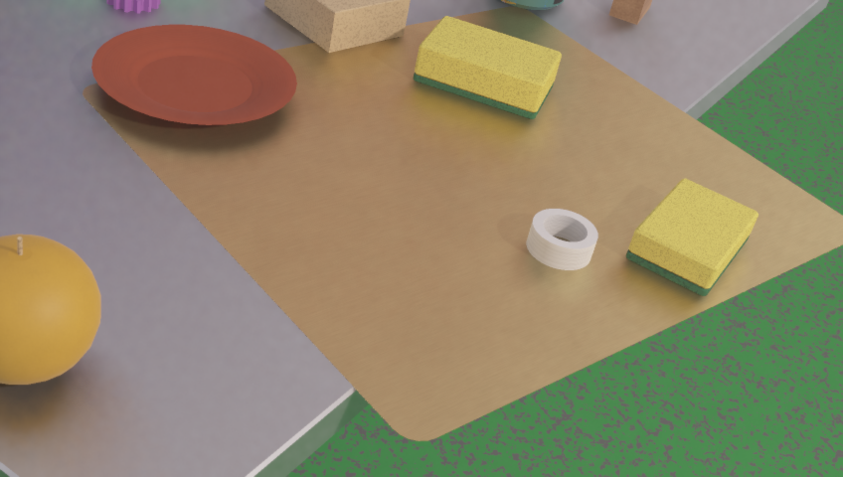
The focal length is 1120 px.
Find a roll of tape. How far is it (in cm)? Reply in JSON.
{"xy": [557, 247], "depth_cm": 77.4}
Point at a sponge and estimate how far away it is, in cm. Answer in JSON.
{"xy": [487, 67], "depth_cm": 93.7}
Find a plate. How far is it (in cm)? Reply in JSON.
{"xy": [194, 75], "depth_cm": 89.7}
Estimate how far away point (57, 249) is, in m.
0.592
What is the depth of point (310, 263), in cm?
73.7
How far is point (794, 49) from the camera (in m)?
3.625
